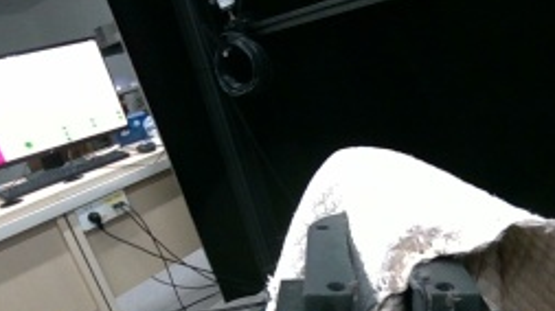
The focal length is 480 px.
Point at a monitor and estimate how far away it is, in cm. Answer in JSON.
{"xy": [12, 106], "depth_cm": 167.0}
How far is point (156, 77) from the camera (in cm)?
135.9
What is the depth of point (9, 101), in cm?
166.2
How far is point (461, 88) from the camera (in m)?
1.065
